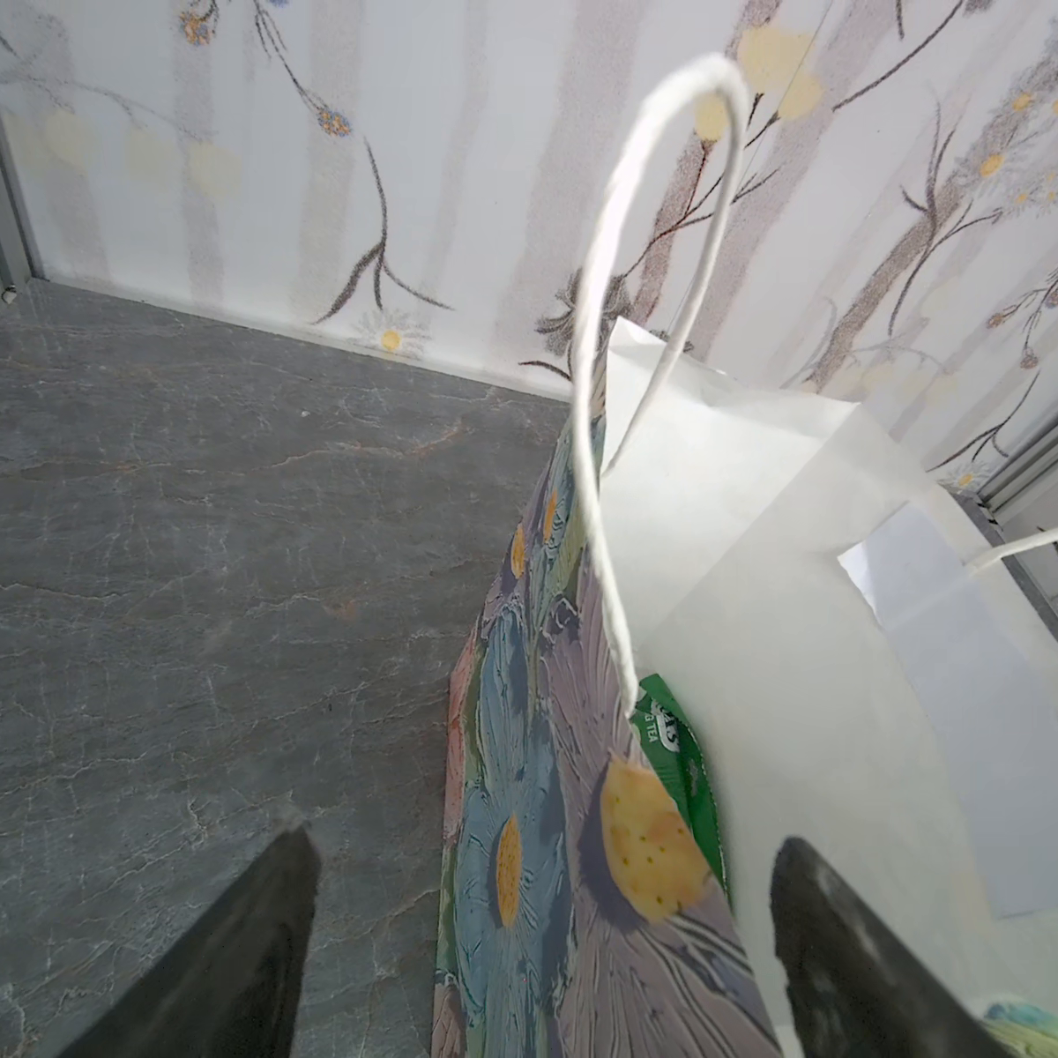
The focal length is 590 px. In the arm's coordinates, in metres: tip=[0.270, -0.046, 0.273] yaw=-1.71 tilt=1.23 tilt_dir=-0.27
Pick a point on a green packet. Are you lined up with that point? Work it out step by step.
Green packet: at (693, 787)
Spot straight below the gripper: (350, 1024)
Error right in the image ≈ 0.151 m
Error up in the image ≈ 0.089 m
Image right, in the arm's axes = (cos(yaw), sin(yaw)) = (cos(-1.71), sin(-1.71)) = (-0.139, -0.990)
Image up, in the arm's axes = (-sin(yaw), cos(yaw)) = (0.990, -0.139)
Move = error right × image right + error up × image up = 0.151 × (-0.139, -0.990) + 0.089 × (0.990, -0.139) = (0.067, -0.162) m
New position = tip + move = (0.270, -0.046) + (0.067, -0.162) = (0.337, -0.208) m
Length of the move = √(0.067² + (-0.162)²) = 0.175 m
Lined up (within 0.02 m)? 0.175 ≥ 0.02, so no
